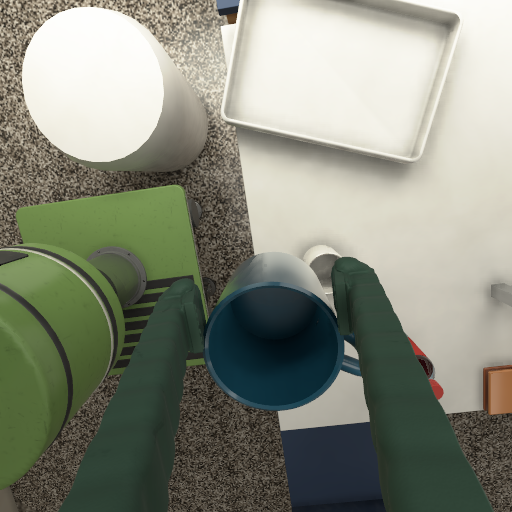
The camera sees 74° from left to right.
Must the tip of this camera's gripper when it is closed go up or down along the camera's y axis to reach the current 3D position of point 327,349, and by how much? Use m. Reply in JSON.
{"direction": "down", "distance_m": 0.037}

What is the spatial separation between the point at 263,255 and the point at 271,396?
0.109 metres

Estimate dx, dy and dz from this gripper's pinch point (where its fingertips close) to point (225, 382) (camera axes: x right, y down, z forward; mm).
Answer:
(-28, 55, -7)

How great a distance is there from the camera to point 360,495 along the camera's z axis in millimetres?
1276

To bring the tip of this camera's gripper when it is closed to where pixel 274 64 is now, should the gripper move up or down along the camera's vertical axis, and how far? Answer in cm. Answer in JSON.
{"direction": "up", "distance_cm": 42.2}

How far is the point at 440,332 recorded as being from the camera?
0.817 metres

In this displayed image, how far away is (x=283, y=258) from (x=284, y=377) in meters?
0.090

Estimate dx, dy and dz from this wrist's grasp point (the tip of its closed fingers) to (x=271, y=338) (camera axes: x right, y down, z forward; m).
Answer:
(0.007, 0.047, 0.078)

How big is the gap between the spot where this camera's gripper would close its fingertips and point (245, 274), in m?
0.022

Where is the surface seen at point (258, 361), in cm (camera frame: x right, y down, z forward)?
(0.2, 8.5, 27.2)

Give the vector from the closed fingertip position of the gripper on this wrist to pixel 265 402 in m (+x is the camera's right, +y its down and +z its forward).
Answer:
(-0.001, 0.069, -0.005)

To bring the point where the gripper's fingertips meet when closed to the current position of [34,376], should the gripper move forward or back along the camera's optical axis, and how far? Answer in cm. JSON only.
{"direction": "forward", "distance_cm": 21.8}

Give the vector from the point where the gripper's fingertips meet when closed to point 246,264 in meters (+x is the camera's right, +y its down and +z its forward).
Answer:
(-0.015, -0.022, 0.040)

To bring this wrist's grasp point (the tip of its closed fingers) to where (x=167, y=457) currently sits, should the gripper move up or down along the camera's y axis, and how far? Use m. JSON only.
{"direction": "down", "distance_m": 0.036}

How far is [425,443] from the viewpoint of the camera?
7.9 cm

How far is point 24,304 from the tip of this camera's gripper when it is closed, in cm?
41.9

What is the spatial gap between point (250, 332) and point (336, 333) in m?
0.117

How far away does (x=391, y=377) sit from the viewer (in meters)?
0.103

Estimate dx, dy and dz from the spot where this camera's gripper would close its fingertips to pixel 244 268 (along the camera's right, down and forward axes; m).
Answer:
(-0.016, -0.019, 0.028)

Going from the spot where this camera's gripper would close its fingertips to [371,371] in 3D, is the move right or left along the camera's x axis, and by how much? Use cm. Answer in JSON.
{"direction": "right", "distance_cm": 3.0}
